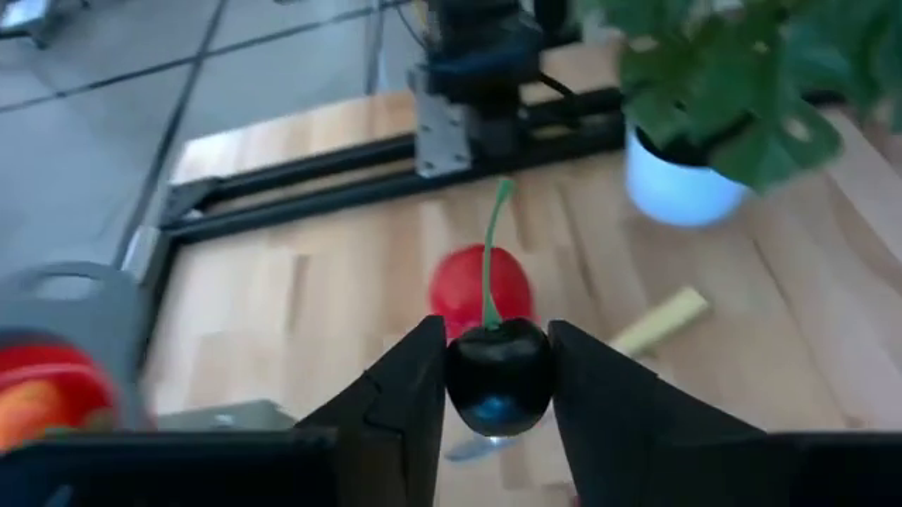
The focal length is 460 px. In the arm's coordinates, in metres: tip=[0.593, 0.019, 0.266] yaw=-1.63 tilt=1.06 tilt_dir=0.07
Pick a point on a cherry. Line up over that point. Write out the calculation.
Cherry: pixel (496, 379)
Spot straight below the gripper: (497, 337)
Offset right in the image ~ 0.001 m
Offset up in the image ~ -0.015 m
Image right, in the arm's axes = (cos(yaw), sin(yaw)) = (cos(-1.63), sin(-1.63)) = (-0.059, -0.998)
Image up, in the arm's axes = (-sin(yaw), cos(yaw)) = (0.998, -0.059)
Move = offset right * image right + offset up * image up = 0.001 * (-0.059, -0.998) + (-0.015) * (0.998, -0.059) = (-0.015, 0.000) m
New position = tip + move = (0.593, 0.019) + (-0.015, 0.000) = (0.578, 0.019) m
Distance to move = sqrt((-0.015)**2 + 0.000**2) = 0.015 m
Lined up before the move (within 0.02 m)? 0.015 < 0.02, so yes
